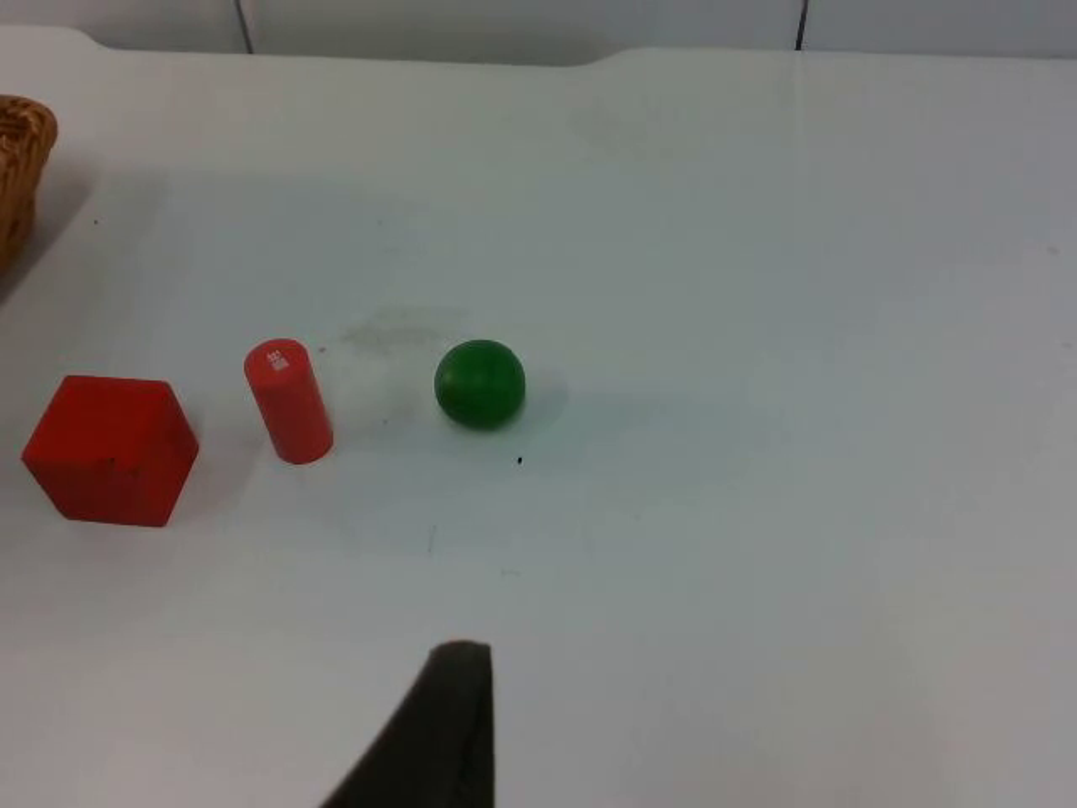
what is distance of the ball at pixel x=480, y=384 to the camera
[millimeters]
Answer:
Roughly 480 mm.
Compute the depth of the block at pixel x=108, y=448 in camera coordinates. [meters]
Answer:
Estimated at 0.438 m.
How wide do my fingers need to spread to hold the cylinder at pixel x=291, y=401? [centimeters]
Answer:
About 2.8 cm, judging by the image.
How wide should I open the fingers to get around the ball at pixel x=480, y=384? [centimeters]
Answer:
Something like 4.3 cm.
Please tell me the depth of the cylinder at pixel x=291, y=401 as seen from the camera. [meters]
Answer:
About 0.459 m.
